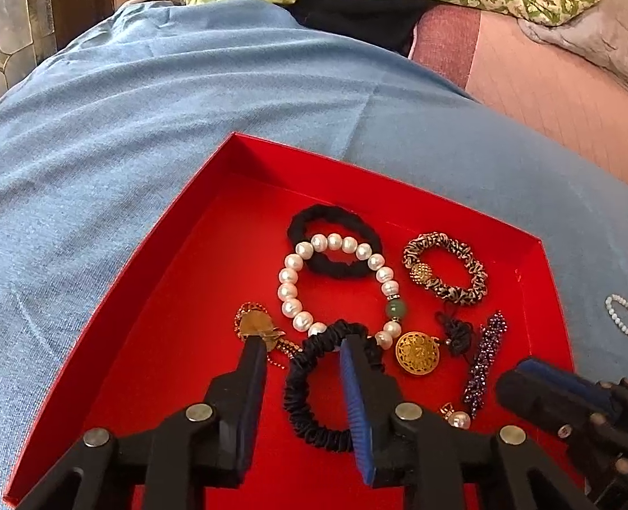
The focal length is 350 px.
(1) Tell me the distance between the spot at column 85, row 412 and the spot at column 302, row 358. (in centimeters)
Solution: Approx. 10.2 centimeters
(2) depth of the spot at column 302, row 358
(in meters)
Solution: Approx. 0.149 meters
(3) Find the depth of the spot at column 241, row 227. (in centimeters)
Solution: Approx. 20.4 centimeters
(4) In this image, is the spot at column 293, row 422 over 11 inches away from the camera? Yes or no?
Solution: No
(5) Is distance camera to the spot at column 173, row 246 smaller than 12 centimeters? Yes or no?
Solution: No
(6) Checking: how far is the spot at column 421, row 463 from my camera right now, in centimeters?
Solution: Approx. 6.0 centimeters
